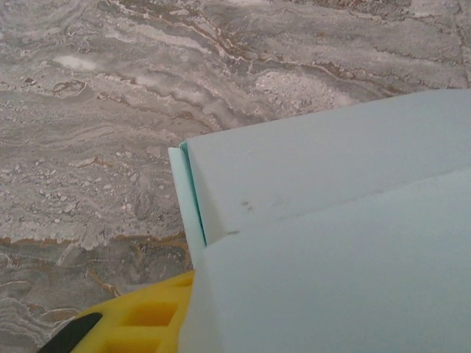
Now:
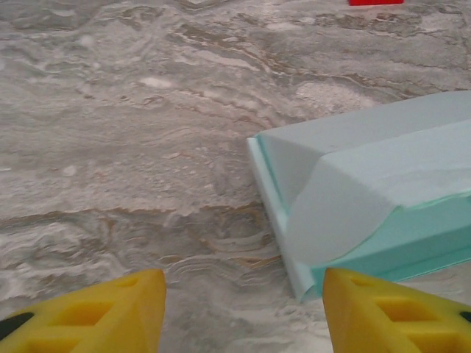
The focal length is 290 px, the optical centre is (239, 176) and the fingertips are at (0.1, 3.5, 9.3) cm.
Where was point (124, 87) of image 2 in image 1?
[32, 67]
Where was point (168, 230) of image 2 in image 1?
[63, 270]
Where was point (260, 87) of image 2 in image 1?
[210, 75]
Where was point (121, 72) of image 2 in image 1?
[31, 47]
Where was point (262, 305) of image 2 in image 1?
out of view
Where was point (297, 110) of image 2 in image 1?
[255, 106]
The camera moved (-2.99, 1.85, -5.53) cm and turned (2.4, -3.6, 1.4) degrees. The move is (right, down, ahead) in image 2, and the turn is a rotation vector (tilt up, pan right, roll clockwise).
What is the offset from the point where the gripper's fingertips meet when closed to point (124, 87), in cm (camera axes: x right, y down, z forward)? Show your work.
Same point in image 1: (32, 67)
Lens distortion: small
With the camera's turn undone = (32, 67) rotated by (-2.4, 3.6, -1.4) degrees = (59, 89)
Disparity in x = 59 - 124 = -65 px
Pixels from centre = 59 - 239 = -180 px
Depth = (focal length × move right - pixels from centre × move ahead) / disparity = (290 × (-2.99) - (-180) × (-5.53)) / (-65) = (-867.1 - 995.4) / (-65) = -1862.5 / (-65) = 28.7 cm
Right of the camera = (x - centre x) × depth / focal length = (124 - 239) × 28.7 / 290 = -11.4 cm
Down from the camera = (y - centre y) × depth / focal length = (87 - 176) × 28.7 / 290 = -8.8 cm
From the fingertips = (right, down, depth) - fingertips = (-11.4, -8.8, 28.7) - (0.1, 3.5, 9.3) = (-11.5, -12.3, 19.4) cm
Between the fingers? no
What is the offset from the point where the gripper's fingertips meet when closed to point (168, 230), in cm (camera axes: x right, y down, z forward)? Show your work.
Same point in image 1: (63, 270)
Lens distortion: small
With the camera's turn undone = (63, 270) rotated by (-2.4, 3.6, -1.4) degrees = (87, 284)
Disparity in x = 87 - 168 = -81 px
Pixels from centre = 87 - 239 = -152 px
Depth = (focal length × move right - pixels from centre × move ahead) / disparity = (290 × (-2.99) - (-152) × (-5.53)) / (-81) = (-867.1 - 840.56) / (-81) = -1707.66 / (-81) = 21.1 cm
Right of the camera = (x - centre x) × depth / focal length = (168 - 239) × 21.1 / 290 = -5.2 cm
Down from the camera = (y - centre y) × depth / focal length = (230 - 176) × 21.1 / 290 = 3.9 cm
From the fingertips = (right, down, depth) - fingertips = (-5.2, 3.9, 21.1) - (0.1, 3.5, 9.3) = (-5.3, 0.4, 11.8) cm
Between the fingers? no
